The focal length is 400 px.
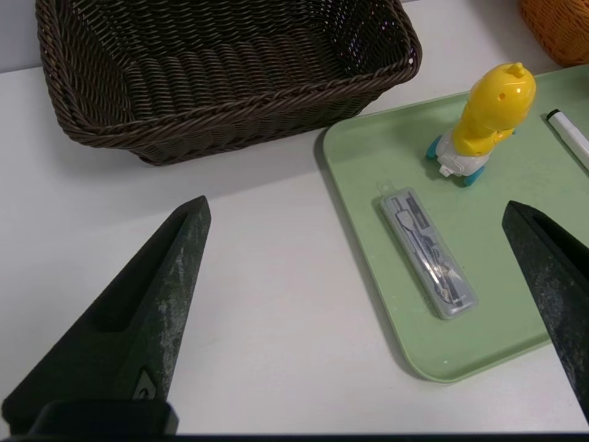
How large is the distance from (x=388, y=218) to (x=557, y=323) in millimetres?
284

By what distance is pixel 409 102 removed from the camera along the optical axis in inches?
17.25

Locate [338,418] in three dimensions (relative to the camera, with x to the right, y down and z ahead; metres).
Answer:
(0.035, 0.156, 0.308)

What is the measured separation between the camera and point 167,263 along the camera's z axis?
0.091 metres

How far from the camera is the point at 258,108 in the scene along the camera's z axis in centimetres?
31.1

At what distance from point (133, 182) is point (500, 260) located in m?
0.360

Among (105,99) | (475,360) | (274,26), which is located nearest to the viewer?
(475,360)

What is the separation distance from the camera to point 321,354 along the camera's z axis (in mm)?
328

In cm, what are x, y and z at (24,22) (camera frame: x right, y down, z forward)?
(-26.4, -19.5, 40.7)

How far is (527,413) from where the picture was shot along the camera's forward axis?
0.307 metres

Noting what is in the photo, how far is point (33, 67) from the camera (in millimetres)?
452

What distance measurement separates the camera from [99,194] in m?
0.389

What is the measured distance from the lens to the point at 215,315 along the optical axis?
34.2 centimetres

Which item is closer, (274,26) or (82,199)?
(82,199)

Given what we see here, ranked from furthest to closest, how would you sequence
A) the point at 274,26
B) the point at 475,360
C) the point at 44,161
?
the point at 274,26, the point at 44,161, the point at 475,360

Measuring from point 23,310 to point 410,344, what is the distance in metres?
0.327

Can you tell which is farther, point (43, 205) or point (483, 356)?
point (43, 205)

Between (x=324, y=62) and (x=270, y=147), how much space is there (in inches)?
4.86

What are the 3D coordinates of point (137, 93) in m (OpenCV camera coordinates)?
(-0.162, -0.132, 0.421)

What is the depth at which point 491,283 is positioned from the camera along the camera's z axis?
351 mm

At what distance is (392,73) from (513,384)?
0.280 metres

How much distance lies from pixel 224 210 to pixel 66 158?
168 mm

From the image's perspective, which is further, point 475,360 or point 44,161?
point 44,161
